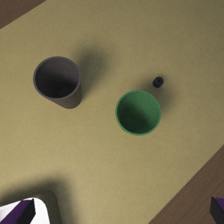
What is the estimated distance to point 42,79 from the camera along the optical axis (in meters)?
0.327

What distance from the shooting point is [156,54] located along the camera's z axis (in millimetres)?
440

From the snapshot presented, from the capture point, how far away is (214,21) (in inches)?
18.30

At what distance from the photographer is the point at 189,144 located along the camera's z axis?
401 mm

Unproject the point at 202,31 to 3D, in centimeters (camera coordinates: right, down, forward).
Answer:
(22.6, -19.9, 45.8)

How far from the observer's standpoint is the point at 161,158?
0.393m

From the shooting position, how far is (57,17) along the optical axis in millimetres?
449

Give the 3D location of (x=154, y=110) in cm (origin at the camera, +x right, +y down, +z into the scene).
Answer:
(7.8, -0.3, 34.3)

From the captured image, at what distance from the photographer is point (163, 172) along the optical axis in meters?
0.388

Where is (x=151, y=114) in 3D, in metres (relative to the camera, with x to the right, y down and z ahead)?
(0.076, 0.004, 0.357)

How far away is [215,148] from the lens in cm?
40.1

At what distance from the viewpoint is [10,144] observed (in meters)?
0.389
